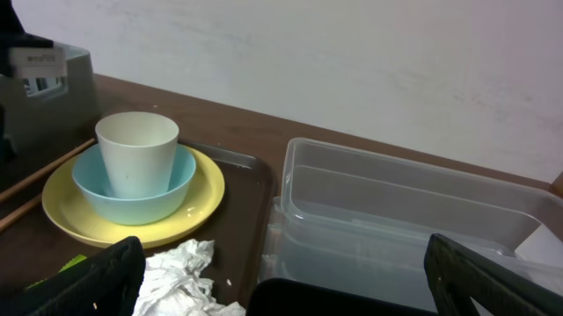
- Estimate how much forward motion is left before the fingertips draw level with the cup located at [137, 134].
A) 21.2 cm B) 11.4 cm C) 6.2 cm
- A)
- The cup located at [137, 134], relative to the gripper: left side or right side?
A) right B) left
- B)
- Along the direction of approach, how far does the yellow plate located at [71, 214] lie ahead of the tips?
A) 15.9 cm B) 7.5 cm
- A)
- Relative to the gripper, is the light blue bowl located at [135, 211] on the left?
A) No B) Yes
- B)
